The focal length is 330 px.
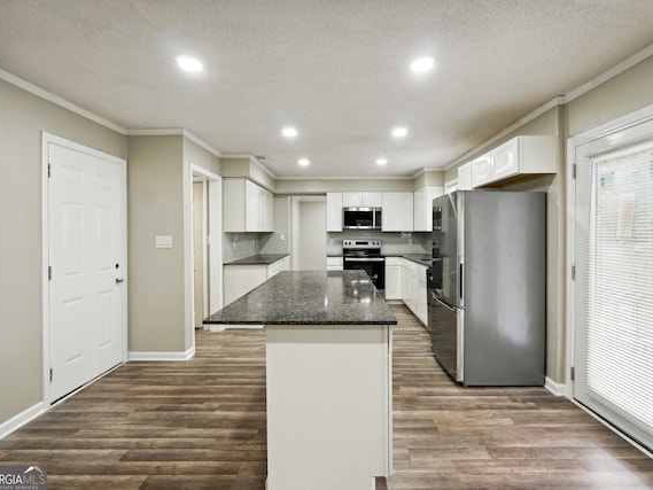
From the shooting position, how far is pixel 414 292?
5123mm

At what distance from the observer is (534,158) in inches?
105

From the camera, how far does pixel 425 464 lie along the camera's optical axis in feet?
6.28

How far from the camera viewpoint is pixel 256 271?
16.0 ft

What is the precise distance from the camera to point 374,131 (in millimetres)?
3548

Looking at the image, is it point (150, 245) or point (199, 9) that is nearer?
point (199, 9)

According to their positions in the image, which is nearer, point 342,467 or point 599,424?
point 342,467

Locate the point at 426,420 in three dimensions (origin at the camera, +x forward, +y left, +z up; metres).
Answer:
(2.36, -0.72, -1.26)

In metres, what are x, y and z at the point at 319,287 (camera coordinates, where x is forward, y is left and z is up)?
(2.60, 0.05, -0.33)

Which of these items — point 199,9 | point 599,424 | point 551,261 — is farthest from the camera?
point 551,261

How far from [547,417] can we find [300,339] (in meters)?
2.01

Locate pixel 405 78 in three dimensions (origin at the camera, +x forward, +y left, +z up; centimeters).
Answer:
(232, -56, 117)

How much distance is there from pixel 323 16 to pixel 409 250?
5345 mm

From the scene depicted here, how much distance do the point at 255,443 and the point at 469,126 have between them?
338 centimetres

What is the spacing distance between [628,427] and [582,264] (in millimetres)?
1101

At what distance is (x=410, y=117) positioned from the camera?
3125 mm

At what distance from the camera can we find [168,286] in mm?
3626

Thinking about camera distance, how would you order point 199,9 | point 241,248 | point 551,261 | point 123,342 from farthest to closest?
point 241,248 → point 123,342 → point 551,261 → point 199,9

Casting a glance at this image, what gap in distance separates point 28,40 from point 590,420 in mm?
4304

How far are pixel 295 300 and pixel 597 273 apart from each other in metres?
2.16

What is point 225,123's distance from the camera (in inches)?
133

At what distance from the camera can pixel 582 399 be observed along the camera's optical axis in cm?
248
